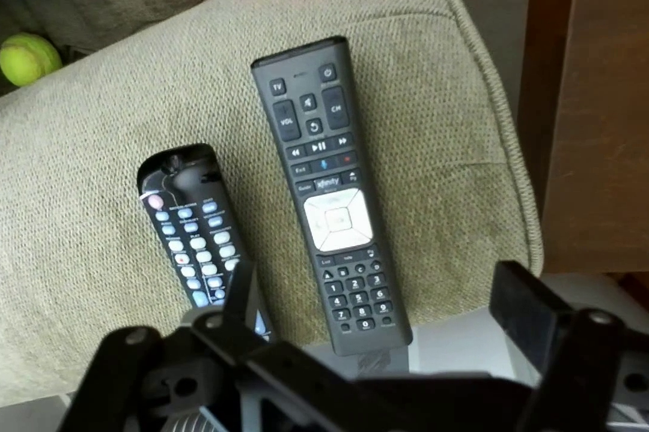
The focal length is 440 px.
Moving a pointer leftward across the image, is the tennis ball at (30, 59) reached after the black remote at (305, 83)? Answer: Yes
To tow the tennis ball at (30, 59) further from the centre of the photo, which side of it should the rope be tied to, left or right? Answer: Left
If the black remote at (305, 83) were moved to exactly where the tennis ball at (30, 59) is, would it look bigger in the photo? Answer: No
